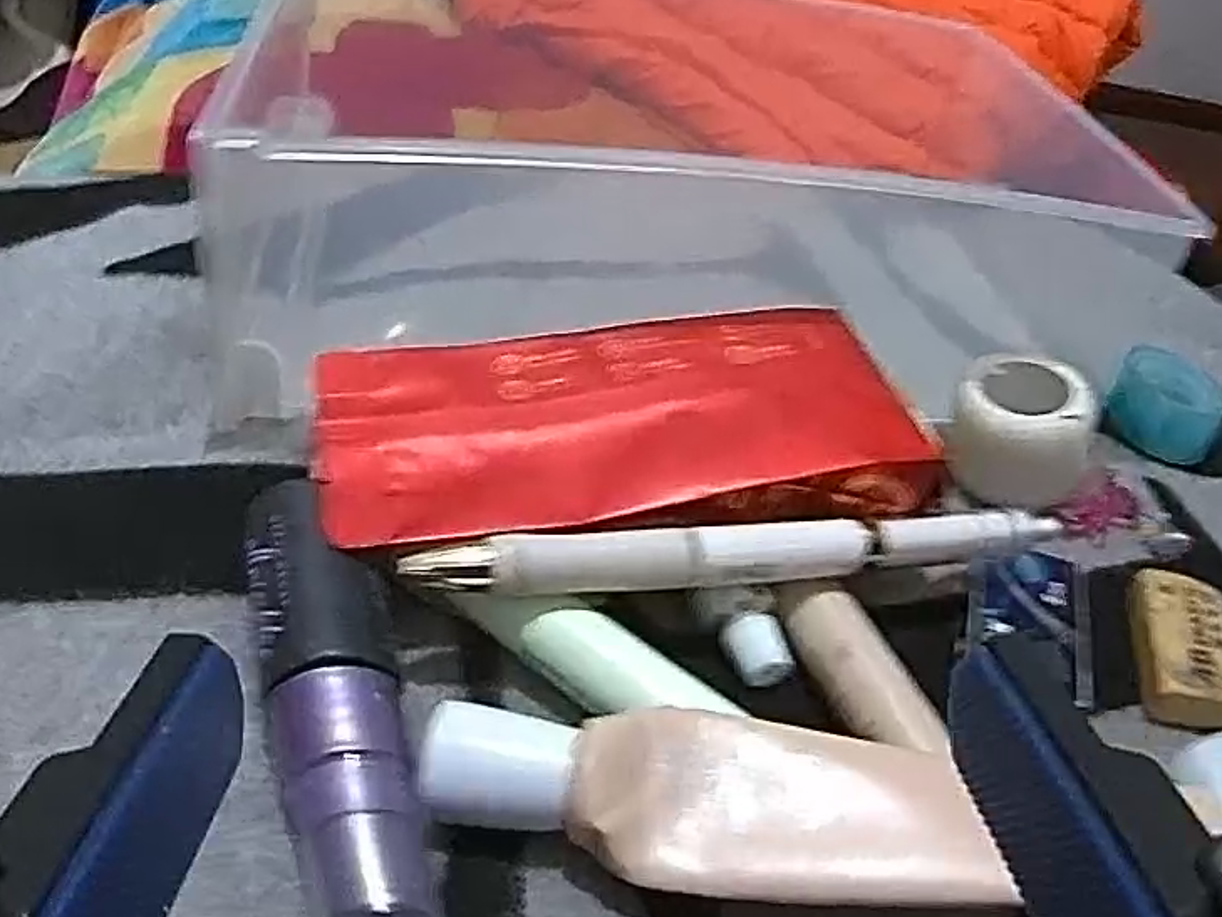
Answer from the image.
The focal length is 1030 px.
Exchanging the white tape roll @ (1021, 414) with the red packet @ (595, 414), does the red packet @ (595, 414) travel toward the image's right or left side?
right

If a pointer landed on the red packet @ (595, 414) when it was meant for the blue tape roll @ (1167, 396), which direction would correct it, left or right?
right

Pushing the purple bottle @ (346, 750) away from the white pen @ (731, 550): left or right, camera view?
left

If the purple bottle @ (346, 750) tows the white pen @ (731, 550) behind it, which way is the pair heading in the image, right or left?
left

